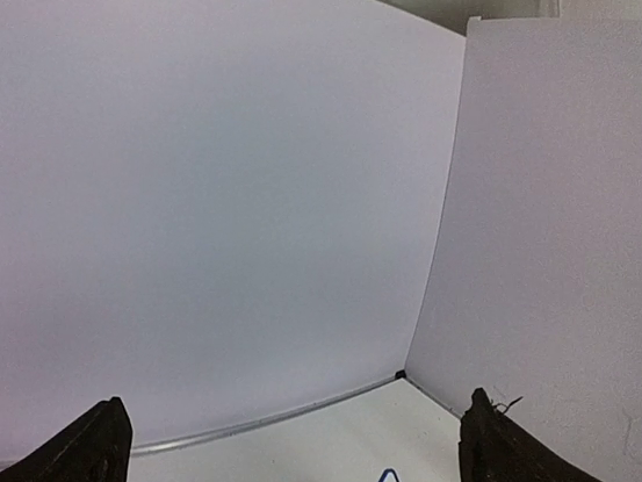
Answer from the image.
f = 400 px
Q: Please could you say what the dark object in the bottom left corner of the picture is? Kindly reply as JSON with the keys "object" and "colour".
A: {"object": "gripper finger", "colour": "black"}
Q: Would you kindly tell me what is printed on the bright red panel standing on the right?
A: The panel on the right is not bright red but a pale greyish white, and no printing can be seen on it.
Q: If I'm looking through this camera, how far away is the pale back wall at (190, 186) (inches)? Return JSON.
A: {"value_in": 23.6}
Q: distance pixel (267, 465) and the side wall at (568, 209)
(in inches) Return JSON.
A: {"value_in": 30.9}
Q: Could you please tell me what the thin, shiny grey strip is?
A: It is a rail or trim strip running along the bottom of the pale back wall.
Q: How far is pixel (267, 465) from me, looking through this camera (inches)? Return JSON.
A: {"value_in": 27.4}
